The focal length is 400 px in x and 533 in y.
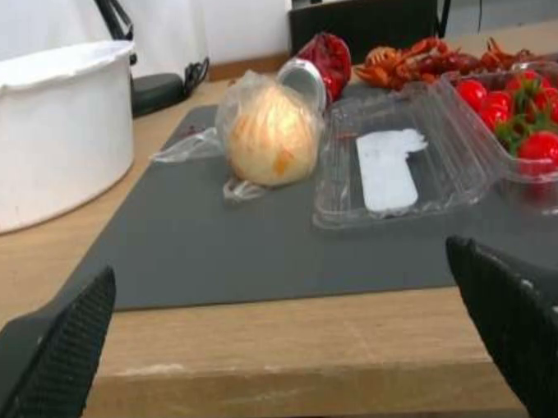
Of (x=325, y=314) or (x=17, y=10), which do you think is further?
(x=17, y=10)

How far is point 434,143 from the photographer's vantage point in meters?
0.325

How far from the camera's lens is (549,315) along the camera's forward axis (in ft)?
0.268

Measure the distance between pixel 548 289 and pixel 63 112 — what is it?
12.70 inches

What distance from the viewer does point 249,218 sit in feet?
0.938

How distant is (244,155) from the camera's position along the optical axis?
31.5cm

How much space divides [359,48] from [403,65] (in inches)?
7.33

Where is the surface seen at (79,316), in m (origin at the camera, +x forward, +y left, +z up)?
(0.092, 0.048, -0.019)

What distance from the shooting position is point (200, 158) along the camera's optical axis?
15.57 inches

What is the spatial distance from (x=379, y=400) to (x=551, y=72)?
315 mm

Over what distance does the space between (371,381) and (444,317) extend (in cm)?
4.3

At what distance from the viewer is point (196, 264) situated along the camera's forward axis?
0.247 m

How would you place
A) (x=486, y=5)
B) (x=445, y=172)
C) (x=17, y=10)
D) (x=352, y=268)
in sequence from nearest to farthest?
(x=352, y=268) < (x=445, y=172) < (x=17, y=10) < (x=486, y=5)

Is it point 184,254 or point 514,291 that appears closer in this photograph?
point 514,291

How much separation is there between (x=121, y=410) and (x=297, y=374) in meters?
0.086

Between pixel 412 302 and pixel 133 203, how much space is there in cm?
23.5

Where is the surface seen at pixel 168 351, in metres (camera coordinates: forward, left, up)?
(0.189, 0.054, -0.052)

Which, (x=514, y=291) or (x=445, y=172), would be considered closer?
(x=514, y=291)

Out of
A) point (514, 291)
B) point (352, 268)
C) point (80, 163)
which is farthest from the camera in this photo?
point (80, 163)

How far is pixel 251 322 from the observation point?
0.199m

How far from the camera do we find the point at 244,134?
31.4 cm

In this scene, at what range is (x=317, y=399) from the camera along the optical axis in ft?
0.576

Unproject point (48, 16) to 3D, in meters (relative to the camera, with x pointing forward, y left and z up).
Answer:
(0.747, 0.448, 0.281)
